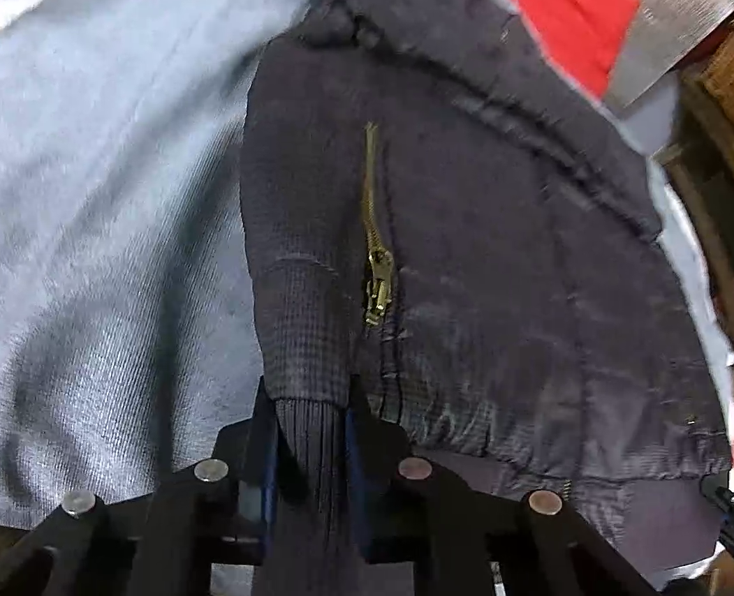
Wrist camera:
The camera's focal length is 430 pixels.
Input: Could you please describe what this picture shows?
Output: A dark jacket with a brass-coloured zip lies on a grey-blue cloth, with the black jaws of a gripper positioned around the cuff of one sleeve.
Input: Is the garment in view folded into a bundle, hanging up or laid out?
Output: Laid out.
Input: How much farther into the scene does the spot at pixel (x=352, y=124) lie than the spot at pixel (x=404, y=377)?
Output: Approximately 5.1 centimeters.
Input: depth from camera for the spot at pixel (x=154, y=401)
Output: Approximately 13.9 centimeters.
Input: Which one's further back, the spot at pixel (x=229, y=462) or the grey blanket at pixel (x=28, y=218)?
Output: The grey blanket at pixel (x=28, y=218).
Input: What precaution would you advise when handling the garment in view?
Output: Grasp the fabric gently and avoid catching or pulling on the metal zip.
